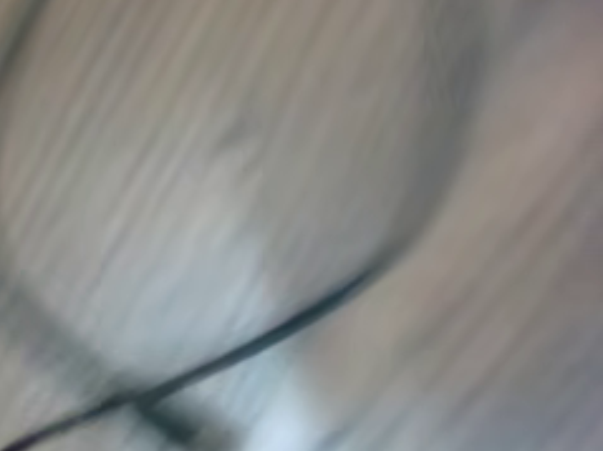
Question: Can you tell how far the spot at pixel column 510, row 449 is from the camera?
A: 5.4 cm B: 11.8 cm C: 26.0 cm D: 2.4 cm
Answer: C

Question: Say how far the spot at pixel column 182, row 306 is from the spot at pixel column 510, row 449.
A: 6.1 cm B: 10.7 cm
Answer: B

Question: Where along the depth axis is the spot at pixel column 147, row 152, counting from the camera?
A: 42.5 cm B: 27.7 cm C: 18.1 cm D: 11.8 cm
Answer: B

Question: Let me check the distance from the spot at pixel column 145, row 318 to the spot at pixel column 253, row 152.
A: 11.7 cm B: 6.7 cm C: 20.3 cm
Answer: B

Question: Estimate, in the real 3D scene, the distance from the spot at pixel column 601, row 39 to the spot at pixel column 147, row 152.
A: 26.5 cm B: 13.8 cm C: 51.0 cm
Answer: B

